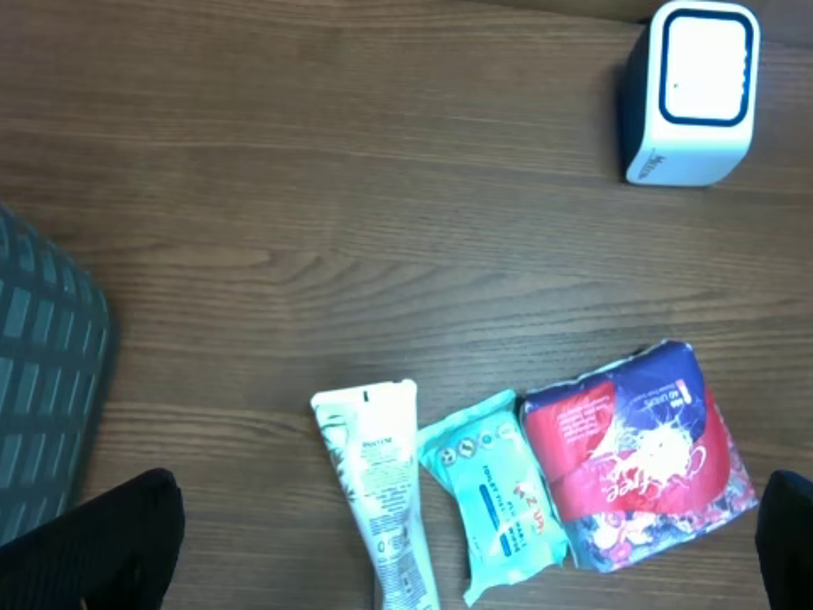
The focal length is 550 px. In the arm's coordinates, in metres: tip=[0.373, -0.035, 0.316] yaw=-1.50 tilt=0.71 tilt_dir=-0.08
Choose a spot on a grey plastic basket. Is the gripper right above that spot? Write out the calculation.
Grey plastic basket: at (16, 329)
Spot straight below the gripper: (406, 455)
Gap right in the image ~ -0.195 m
Gap up in the image ~ 0.061 m
Image right, in the arm's axes = (cos(yaw), sin(yaw)) = (cos(-1.50), sin(-1.50)) = (0.071, -0.997)
Image up, in the arm's axes = (-sin(yaw), cos(yaw)) = (0.997, 0.071)
Move = gap right * image right + gap up * image up = -0.195 * (0.071, -0.997) + 0.061 * (0.997, 0.071) = (0.047, 0.199) m
New position = tip + move = (0.373, -0.035) + (0.047, 0.199) = (0.420, 0.164) m
Length of the move = sqrt(0.047**2 + 0.199**2) = 0.204 m
Lined up (within 0.02 m)? 0.204 >= 0.02, so no
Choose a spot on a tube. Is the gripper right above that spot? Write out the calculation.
Tube: at (366, 414)
Spot straight below the gripper: (406, 455)
Gap right in the image ~ -0.028 m
Gap up in the image ~ 0.028 m
Image right, in the arm's axes = (cos(yaw), sin(yaw)) = (cos(-1.50), sin(-1.50)) = (0.071, -0.997)
Image up, in the arm's axes = (-sin(yaw), cos(yaw)) = (0.997, 0.071)
Move = gap right * image right + gap up * image up = -0.028 * (0.071, -0.997) + 0.028 * (0.997, 0.071) = (0.026, 0.030) m
New position = tip + move = (0.373, -0.035) + (0.026, 0.030) = (0.399, -0.005) m
Length of the move = sqrt(0.026**2 + 0.030**2) = 0.040 m
Lined up (within 0.02 m)? 0.040 >= 0.02, so no
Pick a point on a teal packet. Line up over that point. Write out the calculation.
Teal packet: at (476, 454)
Spot straight below the gripper: (406, 455)
Gap right in the image ~ 0.049 m
Gap up in the image ~ 0.002 m
Image right, in the arm's axes = (cos(yaw), sin(yaw)) = (cos(-1.50), sin(-1.50)) = (0.071, -0.997)
Image up, in the arm's axes = (-sin(yaw), cos(yaw)) = (0.997, 0.071)
Move = gap right * image right + gap up * image up = 0.049 * (0.071, -0.997) + 0.002 * (0.997, 0.071) = (0.005, -0.049) m
New position = tip + move = (0.373, -0.035) + (0.005, -0.049) = (0.378, -0.084) m
Length of the move = sqrt(0.005**2 + (-0.049)**2) = 0.049 m
Lined up before moving (within 0.02 m)? 0.049 >= 0.02, so no
